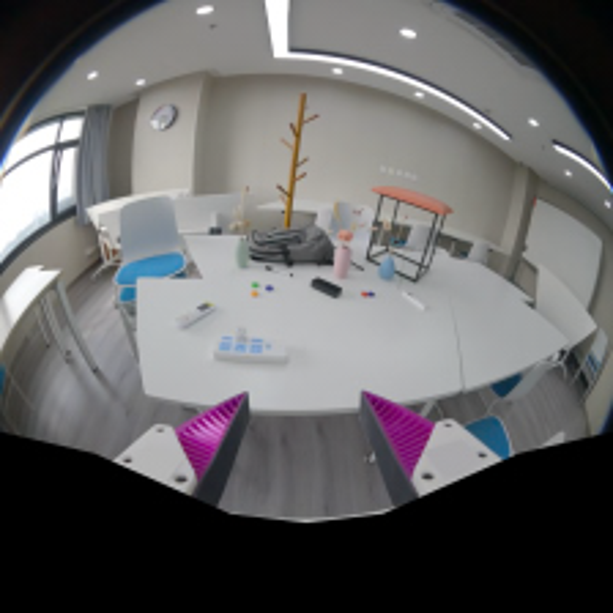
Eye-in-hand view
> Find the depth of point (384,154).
Seen from the camera, point (384,154) lies at a depth of 2.68 meters.
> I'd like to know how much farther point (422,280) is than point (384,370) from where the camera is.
Point (422,280) is farther from the camera than point (384,370) by 0.62 meters.
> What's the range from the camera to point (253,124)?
The range from the camera to point (253,124) is 2.33 meters.
